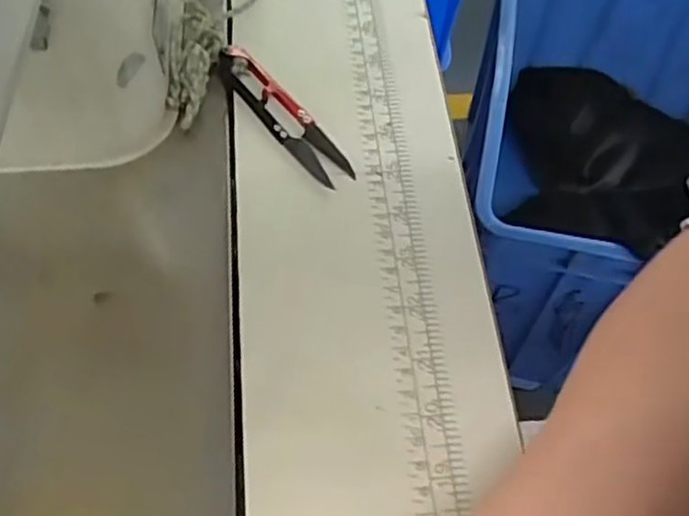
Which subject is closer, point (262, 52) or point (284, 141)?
point (284, 141)

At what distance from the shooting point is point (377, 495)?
0.293m

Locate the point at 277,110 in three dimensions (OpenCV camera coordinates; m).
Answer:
(-0.036, -0.080, 0.397)

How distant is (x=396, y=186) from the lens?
375 millimetres

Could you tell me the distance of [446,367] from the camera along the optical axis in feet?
1.061

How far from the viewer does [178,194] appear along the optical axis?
387 mm

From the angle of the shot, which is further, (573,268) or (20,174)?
(573,268)

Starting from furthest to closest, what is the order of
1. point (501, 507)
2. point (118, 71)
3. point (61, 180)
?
point (61, 180) > point (118, 71) > point (501, 507)

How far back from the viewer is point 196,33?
41.8cm

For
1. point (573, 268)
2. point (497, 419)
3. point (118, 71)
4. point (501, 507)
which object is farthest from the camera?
point (573, 268)

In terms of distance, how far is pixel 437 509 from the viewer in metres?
0.291

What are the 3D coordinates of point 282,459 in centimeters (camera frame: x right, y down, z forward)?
(-2.5, 8.2, 30.1)

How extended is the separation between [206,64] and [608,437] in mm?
284

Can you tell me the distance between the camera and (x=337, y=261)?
1.161ft

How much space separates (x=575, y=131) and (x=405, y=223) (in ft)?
3.454

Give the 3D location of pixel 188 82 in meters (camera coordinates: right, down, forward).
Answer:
(-0.085, -0.095, 0.401)

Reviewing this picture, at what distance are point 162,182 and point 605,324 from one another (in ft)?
0.761

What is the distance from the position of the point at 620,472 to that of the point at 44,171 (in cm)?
30.0

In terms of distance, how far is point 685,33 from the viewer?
4.059 ft

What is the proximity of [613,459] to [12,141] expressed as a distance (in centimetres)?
29.8

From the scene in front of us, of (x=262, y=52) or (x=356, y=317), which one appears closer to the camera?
(x=356, y=317)

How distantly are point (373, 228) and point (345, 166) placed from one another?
0.041 meters

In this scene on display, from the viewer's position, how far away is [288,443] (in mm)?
304
